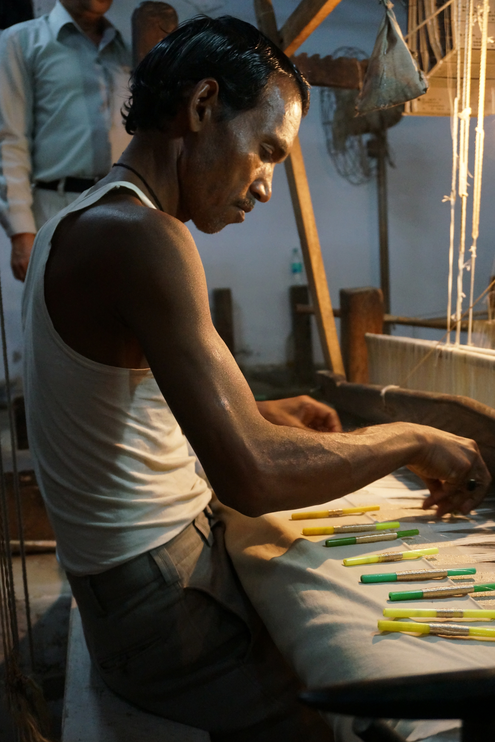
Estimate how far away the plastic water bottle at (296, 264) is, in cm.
465.2
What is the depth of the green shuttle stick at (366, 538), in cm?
103.7
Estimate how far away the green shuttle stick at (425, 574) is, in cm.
88.5
